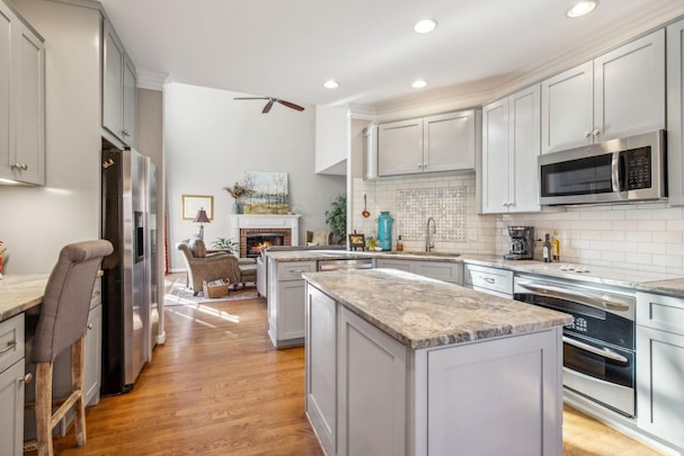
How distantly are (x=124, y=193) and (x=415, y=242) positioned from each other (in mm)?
2931

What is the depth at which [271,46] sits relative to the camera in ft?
8.94

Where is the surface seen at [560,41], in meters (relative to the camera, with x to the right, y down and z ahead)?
(1.70, -1.46, 2.61)

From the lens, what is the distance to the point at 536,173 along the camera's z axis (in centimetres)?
280

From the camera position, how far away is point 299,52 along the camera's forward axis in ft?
9.26

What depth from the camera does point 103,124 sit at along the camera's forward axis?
2.21 meters

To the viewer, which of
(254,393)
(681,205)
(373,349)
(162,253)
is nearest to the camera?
(373,349)

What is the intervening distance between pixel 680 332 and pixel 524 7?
209 centimetres

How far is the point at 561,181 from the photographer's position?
8.40 feet

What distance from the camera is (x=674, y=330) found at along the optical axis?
1699 millimetres

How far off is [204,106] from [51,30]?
693cm

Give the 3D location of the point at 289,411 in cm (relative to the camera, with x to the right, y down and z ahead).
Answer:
(-34, 119, 217)

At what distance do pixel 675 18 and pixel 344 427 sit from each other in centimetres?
286

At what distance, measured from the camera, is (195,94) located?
8.41 meters

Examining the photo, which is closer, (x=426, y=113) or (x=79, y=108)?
(x=79, y=108)

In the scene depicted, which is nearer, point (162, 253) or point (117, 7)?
point (117, 7)

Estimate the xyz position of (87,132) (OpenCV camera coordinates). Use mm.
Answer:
(-1627, -613, 2128)

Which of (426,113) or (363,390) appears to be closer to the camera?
(363,390)

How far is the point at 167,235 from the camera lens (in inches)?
313

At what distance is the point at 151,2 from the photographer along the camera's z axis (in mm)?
2157

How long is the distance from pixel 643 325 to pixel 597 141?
126 centimetres

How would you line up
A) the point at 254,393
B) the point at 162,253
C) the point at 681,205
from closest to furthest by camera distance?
the point at 681,205 → the point at 254,393 → the point at 162,253

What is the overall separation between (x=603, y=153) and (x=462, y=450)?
221 centimetres
